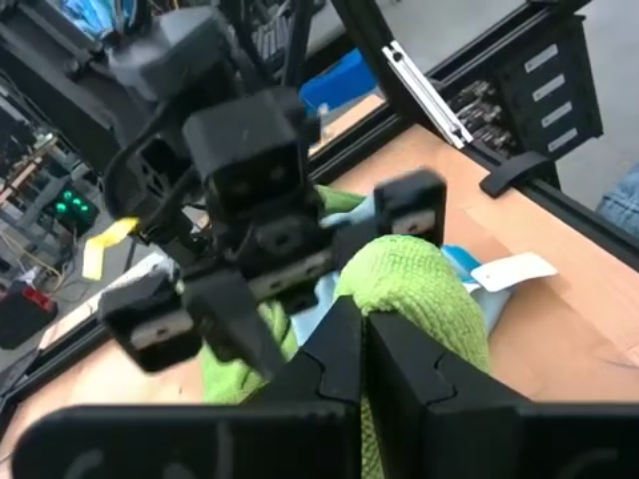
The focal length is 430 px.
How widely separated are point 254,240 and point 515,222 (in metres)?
0.24

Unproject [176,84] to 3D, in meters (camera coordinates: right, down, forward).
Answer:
(-0.071, -0.077, 0.215)

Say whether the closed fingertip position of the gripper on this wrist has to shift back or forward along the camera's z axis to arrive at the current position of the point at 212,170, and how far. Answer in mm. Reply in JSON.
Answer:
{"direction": "forward", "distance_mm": 73}

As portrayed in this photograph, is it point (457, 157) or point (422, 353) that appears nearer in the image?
point (422, 353)

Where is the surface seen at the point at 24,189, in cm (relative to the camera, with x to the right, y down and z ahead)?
(-253.3, -42.9, 368.1)

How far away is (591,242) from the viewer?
306mm

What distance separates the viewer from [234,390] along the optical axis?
0.38 metres

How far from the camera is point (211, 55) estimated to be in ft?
0.71

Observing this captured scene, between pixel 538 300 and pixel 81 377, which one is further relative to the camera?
pixel 81 377

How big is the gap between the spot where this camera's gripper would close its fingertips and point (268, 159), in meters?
0.10

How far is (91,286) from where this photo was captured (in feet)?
10.37

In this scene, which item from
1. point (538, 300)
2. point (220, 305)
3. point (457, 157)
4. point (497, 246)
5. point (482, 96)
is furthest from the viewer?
point (482, 96)

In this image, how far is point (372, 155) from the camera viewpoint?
0.58m

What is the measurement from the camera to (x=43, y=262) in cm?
357.7

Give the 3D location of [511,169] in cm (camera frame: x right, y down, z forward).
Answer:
(17.5, -6.4, 39.0)

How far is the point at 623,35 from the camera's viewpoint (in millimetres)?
1578

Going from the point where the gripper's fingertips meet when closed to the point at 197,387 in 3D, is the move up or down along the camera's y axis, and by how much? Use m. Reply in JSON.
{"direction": "down", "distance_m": 0.133}

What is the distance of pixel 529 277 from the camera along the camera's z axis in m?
0.29

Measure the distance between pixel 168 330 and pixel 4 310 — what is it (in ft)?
11.95

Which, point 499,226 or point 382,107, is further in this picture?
point 382,107

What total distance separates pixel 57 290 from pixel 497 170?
386.8 cm

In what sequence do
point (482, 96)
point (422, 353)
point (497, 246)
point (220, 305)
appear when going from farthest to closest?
1. point (482, 96)
2. point (497, 246)
3. point (220, 305)
4. point (422, 353)

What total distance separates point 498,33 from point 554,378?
1.516 feet

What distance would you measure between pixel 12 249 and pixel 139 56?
4.24 metres

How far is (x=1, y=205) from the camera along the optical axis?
11.589 ft

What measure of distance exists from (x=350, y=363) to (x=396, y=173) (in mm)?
461

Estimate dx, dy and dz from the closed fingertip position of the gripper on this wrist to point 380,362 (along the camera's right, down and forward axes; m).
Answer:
(0.001, 0.004, -0.027)
